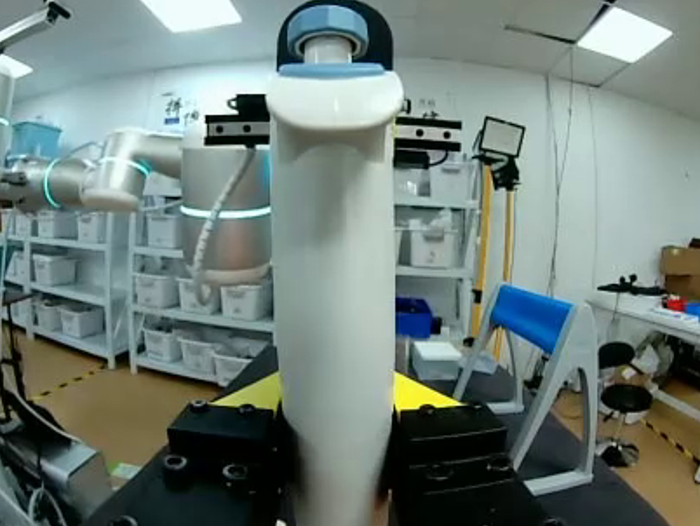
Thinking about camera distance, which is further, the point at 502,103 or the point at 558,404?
the point at 502,103

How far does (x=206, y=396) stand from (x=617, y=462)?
2543 mm

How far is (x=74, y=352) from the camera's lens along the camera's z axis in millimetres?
2421

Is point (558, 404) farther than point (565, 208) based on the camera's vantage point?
No

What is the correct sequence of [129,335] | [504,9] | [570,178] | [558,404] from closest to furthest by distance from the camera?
1. [504,9]
2. [558,404]
3. [129,335]
4. [570,178]

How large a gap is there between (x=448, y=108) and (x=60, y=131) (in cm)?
372.1

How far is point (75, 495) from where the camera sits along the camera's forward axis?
722 millimetres

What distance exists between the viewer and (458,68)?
8.596 feet

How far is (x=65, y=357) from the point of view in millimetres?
2282

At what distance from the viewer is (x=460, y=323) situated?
8.283 ft

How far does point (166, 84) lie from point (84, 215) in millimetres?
1410

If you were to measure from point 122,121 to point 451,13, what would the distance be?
9.825 ft

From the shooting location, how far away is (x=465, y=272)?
2.135 meters

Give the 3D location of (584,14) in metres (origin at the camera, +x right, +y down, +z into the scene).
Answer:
(1.551, -1.571, 1.612)

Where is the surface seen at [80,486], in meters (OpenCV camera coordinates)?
(-0.839, 0.735, 0.766)

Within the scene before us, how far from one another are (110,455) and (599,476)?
1904 millimetres

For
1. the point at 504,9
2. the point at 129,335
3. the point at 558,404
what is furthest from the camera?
the point at 129,335

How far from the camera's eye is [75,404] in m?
1.664

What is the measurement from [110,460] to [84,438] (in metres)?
0.264

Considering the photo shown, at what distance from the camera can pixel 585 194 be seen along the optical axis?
2599 mm

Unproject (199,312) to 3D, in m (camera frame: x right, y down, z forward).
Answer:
(-1.005, 0.343, 2.309)

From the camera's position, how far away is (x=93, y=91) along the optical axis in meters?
2.823

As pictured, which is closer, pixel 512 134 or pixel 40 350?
pixel 512 134
